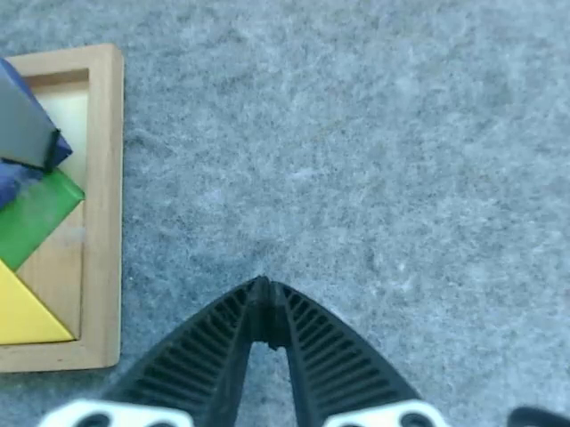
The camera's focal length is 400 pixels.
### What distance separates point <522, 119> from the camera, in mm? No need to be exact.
141 millimeters

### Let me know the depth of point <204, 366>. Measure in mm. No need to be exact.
87 millimeters

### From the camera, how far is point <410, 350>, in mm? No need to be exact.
132 millimeters

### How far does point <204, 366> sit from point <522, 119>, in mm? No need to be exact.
131 millimeters

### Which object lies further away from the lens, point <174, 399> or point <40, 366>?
point <40, 366>

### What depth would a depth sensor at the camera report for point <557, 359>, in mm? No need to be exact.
127 millimeters

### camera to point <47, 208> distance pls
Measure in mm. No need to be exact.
144 millimeters

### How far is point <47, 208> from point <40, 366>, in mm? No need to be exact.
54 millimeters

